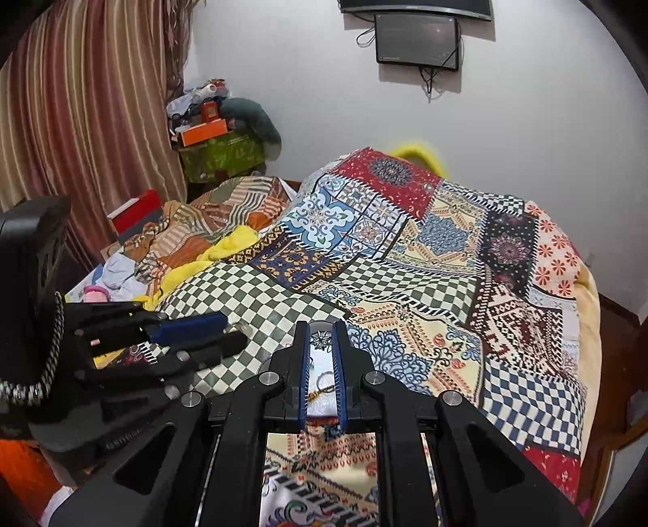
Operator: Is the camera more than 150 mm away from pixel (447, 400)?
[A] Yes [B] No
Robot: B
Operator: Tell me the distance from the camera to pixel (377, 106).
[A] 1088 mm [B] 3947 mm [C] 2073 mm
Robot: A
Operator: I'm trying to figure out if pixel (499, 221) or pixel (416, 319) is closer to the camera. Which?
[A] pixel (416, 319) [B] pixel (499, 221)
Robot: A
Operator: Camera distance of pixel (226, 309)?
[A] 484 mm [B] 783 mm [C] 299 mm [D] 1267 mm
Robot: C
